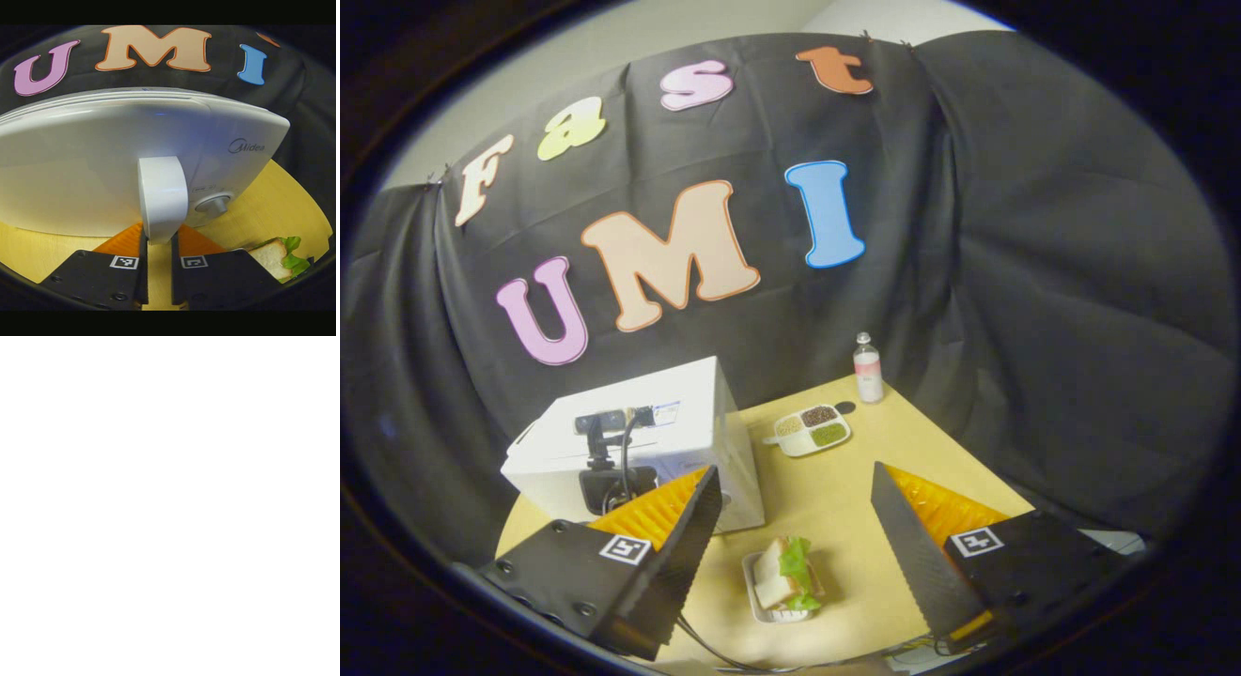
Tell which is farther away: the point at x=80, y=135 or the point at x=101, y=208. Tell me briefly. Probably the point at x=101, y=208.
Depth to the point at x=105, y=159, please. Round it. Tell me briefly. I'd say 8 cm.
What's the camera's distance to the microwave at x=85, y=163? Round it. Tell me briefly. That's 8 cm.
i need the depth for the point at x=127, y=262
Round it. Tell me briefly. I'd say 7 cm.
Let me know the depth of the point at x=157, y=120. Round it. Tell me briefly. I'd say 7 cm.
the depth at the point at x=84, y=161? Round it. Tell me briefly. About 8 cm.
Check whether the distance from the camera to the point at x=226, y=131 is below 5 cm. No.
